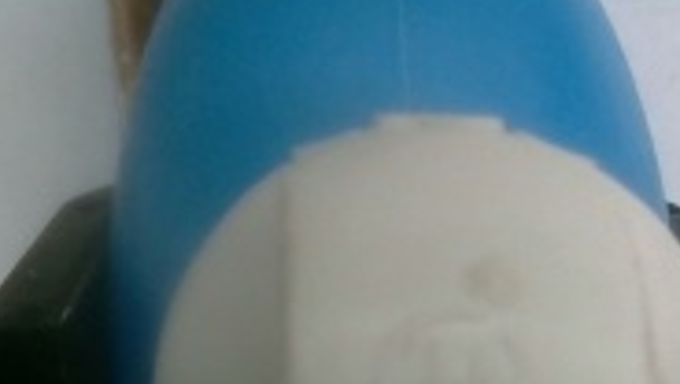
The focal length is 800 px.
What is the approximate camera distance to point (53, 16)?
35.0cm

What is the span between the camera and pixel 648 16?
35.5 cm

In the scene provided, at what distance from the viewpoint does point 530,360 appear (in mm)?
53

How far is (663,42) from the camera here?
0.355m

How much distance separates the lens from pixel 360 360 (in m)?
0.053
